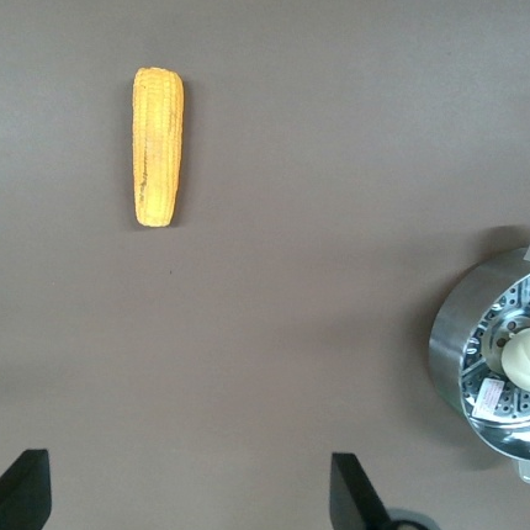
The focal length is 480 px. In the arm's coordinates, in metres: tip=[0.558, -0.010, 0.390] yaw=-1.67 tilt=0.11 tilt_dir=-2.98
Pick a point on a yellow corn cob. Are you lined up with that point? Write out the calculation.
Yellow corn cob: pixel (158, 94)
Spot straight below the gripper: (203, 266)
Error right in the image ~ -0.039 m
Error up in the image ~ 0.177 m
Image right, in the arm's axes = (cos(yaw), sin(yaw)) = (cos(-1.67), sin(-1.67)) = (-0.099, -0.995)
Image up, in the arm's axes = (-sin(yaw), cos(yaw)) = (0.995, -0.099)
Move = error right * image right + error up * image up = -0.039 * (-0.099, -0.995) + 0.177 * (0.995, -0.099) = (0.180, 0.021) m
Target = tip + move = (0.558, -0.010) + (0.180, 0.021) = (0.738, 0.011) m
Length of the move = sqrt(0.180**2 + 0.021**2) = 0.181 m
Lined up (within 0.02 m)? 0.181 >= 0.02, so no
